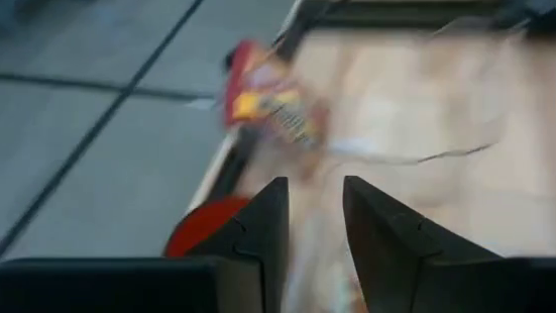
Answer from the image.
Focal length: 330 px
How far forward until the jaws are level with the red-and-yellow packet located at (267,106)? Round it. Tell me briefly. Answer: 23 centimeters.
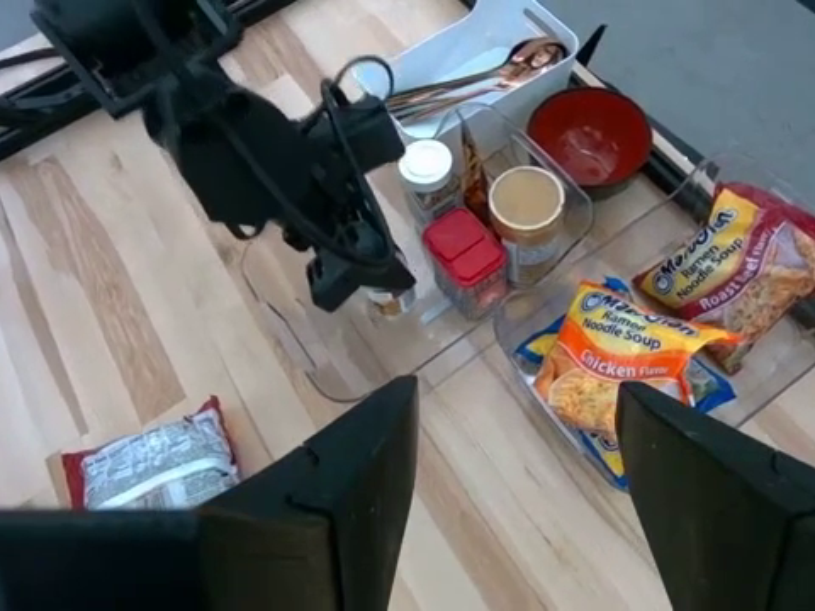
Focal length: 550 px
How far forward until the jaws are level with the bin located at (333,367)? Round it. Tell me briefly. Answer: 36 centimeters.
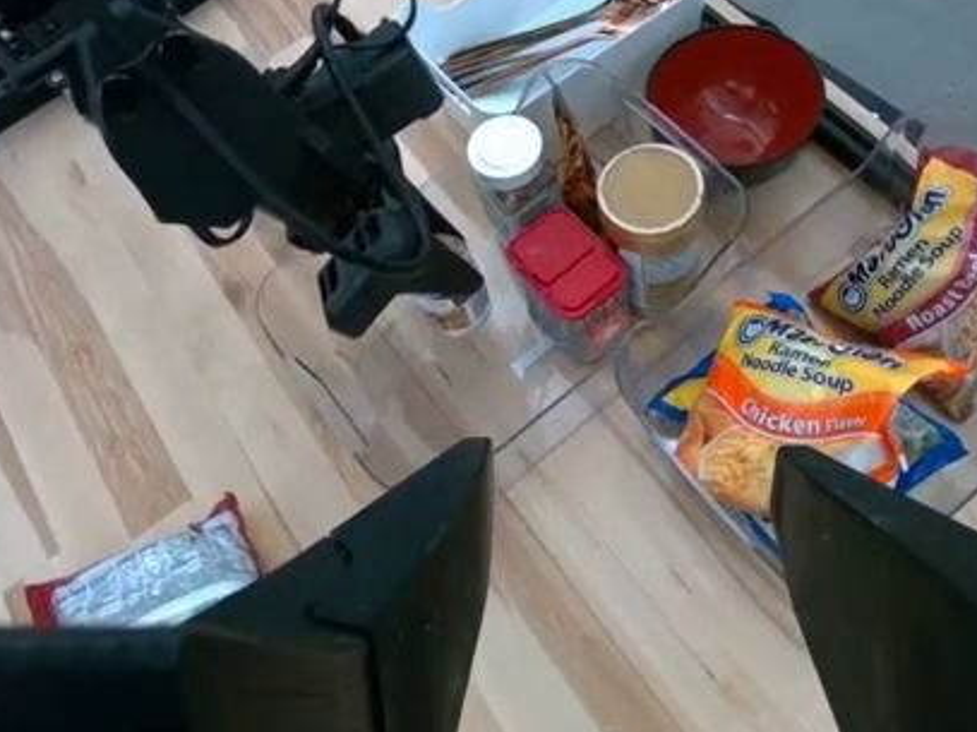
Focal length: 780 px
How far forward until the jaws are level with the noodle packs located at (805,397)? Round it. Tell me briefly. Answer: 26 centimeters.
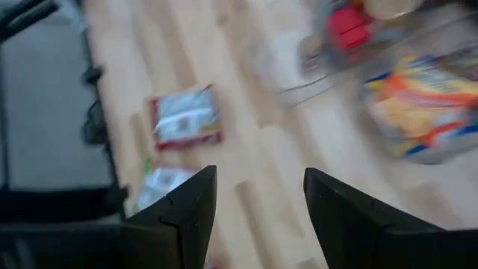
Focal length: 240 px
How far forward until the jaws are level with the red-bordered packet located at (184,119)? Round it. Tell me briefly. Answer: 35 centimeters.
